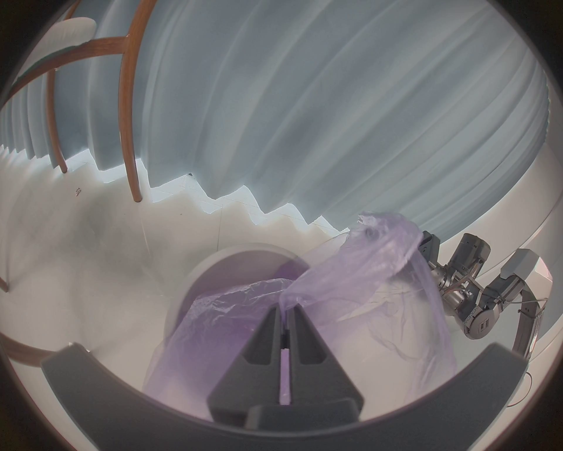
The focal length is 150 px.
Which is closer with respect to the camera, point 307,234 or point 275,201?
point 275,201

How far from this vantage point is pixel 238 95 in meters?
0.240

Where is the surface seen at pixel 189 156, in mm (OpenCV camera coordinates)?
(-269, -204, 377)

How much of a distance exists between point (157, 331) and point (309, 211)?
0.618 metres

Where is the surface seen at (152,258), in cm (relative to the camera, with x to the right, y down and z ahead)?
(-31.2, 7.7, 29.3)

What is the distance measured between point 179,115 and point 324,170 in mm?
463

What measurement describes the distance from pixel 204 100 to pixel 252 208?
377mm

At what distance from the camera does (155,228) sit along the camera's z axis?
0.330 meters

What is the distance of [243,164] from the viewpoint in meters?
0.406

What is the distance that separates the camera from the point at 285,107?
307 mm

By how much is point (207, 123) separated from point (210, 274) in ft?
1.191

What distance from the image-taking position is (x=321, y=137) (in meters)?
0.328

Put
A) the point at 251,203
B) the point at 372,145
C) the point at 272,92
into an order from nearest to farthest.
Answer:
1. the point at 272,92
2. the point at 372,145
3. the point at 251,203

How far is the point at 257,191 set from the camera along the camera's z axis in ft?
1.714

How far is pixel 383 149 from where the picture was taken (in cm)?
37.9

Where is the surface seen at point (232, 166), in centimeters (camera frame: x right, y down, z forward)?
(-12.6, -15.3, 36.4)

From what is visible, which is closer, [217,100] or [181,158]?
[217,100]

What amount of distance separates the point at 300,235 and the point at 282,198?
0.202 m

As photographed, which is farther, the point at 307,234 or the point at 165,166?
the point at 307,234

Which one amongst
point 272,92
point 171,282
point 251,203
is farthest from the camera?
point 251,203

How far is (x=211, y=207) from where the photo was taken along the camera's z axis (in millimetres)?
462

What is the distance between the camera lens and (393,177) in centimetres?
49.3

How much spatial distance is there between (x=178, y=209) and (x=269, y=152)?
323 millimetres
